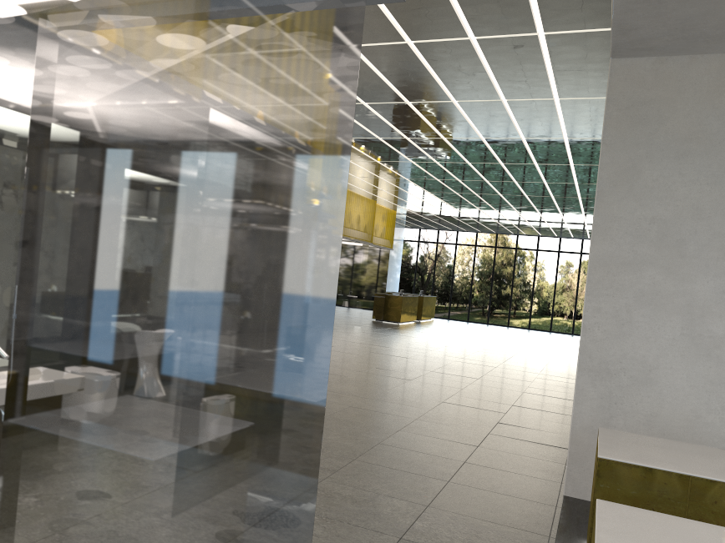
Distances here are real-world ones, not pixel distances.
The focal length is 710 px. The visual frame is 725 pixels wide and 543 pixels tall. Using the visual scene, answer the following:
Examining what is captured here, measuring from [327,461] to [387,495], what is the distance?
1.25 m

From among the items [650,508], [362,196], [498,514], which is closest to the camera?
[650,508]

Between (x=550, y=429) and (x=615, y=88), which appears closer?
(x=615, y=88)

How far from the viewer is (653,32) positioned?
28.3 feet

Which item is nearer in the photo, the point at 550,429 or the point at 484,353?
the point at 550,429

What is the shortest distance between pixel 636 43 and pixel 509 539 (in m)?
5.65

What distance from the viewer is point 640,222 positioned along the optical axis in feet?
31.0

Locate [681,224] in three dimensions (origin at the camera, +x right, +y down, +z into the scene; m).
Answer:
(3.57, -0.54, 9.32)

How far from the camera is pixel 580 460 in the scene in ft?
31.2

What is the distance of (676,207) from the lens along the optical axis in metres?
9.33

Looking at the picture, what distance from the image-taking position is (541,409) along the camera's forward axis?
53.3 feet

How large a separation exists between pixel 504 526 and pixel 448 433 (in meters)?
4.41

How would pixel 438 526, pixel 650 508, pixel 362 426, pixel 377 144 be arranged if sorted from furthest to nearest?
pixel 377 144 > pixel 362 426 > pixel 438 526 > pixel 650 508

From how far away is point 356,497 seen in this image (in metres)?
8.06

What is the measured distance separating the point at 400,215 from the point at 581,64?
96.7ft

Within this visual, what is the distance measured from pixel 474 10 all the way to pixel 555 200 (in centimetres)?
2028

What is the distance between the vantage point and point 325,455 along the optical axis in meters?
9.63

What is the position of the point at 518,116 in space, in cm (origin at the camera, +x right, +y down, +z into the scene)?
(301, -309, 1531)

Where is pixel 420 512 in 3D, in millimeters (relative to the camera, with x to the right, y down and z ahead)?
(581, 2567, 7918)

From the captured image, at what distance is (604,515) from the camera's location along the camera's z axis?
4759 millimetres

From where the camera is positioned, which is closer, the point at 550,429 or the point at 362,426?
the point at 362,426

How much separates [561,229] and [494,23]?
33275 millimetres

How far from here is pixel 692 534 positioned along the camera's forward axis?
15.3 ft
